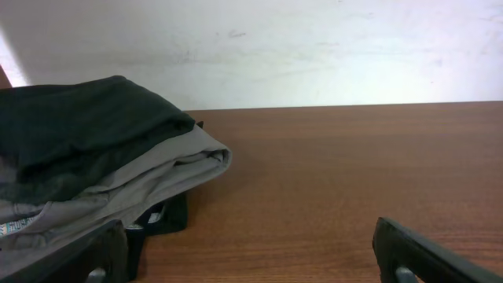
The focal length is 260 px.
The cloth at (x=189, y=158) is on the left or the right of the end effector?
Left.
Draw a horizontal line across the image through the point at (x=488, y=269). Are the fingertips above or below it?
Above.
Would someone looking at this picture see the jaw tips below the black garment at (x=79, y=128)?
Yes.
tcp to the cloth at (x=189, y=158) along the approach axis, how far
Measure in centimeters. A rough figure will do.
19cm.
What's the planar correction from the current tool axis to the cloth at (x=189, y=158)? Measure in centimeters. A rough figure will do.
Left: 7cm, then down: 8cm.
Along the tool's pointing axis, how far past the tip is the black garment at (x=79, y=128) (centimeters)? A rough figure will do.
19cm.
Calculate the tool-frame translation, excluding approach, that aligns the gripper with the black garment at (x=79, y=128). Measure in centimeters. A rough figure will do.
Left: 19cm, then down: 4cm.
